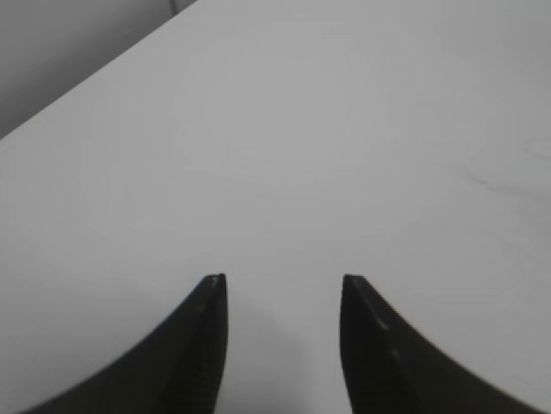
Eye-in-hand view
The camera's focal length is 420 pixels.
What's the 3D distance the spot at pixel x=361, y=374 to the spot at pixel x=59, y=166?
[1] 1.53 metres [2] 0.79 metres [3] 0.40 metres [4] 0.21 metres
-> [4]
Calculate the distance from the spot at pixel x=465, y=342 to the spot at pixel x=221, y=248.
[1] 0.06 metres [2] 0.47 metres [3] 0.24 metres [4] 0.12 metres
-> [4]
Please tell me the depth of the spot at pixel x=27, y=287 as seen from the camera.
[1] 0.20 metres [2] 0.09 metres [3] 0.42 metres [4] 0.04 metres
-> [1]
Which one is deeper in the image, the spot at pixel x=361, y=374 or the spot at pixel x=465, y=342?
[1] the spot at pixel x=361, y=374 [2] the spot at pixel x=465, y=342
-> [2]
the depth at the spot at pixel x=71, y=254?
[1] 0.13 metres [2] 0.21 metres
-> [2]
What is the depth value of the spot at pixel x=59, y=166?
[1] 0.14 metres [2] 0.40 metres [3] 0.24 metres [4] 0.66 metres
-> [3]
